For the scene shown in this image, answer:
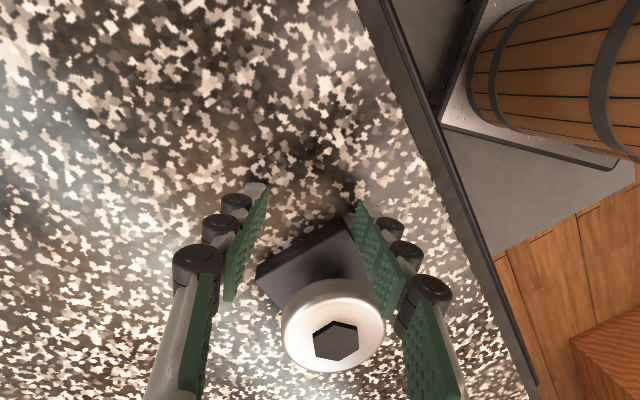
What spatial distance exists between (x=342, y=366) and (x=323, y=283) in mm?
54

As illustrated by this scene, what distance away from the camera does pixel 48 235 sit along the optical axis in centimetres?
16.4

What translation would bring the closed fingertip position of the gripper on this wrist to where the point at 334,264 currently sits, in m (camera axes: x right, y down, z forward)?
(0.014, 0.029, 0.025)

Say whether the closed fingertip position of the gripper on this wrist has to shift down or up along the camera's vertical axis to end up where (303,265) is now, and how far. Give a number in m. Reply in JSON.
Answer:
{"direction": "down", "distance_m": 0.029}

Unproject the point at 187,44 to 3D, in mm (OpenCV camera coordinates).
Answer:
(-66, -78, 134)

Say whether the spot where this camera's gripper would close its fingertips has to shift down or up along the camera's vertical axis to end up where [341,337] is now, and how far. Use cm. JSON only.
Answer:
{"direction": "down", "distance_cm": 6.0}

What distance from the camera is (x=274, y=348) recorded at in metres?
0.22

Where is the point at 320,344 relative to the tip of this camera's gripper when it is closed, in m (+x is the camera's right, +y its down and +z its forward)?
(0.005, 0.064, -0.006)

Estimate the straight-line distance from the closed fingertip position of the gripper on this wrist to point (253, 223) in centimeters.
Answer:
4.0

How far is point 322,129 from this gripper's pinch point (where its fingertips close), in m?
0.06

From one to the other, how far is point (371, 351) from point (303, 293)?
0.178 ft

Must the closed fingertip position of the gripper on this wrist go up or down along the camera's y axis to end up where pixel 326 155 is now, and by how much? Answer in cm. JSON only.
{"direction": "up", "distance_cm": 4.0}

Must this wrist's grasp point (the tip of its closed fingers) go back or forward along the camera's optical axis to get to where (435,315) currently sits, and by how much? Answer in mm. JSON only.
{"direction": "back", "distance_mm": 65}

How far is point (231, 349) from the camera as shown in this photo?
0.22 meters

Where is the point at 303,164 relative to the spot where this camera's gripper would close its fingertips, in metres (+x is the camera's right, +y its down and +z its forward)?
(-0.006, -0.035, 0.016)

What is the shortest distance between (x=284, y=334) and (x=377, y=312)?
0.05m

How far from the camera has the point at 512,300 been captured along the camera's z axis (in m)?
1.58

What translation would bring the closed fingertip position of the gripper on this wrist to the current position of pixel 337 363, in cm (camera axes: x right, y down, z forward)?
(1.5, 8.2, 0.6)

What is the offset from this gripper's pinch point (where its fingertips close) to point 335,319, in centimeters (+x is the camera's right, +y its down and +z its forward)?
(1.3, 5.0, -0.8)

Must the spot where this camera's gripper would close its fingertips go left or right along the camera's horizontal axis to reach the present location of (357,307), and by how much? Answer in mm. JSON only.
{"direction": "right", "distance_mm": 24}
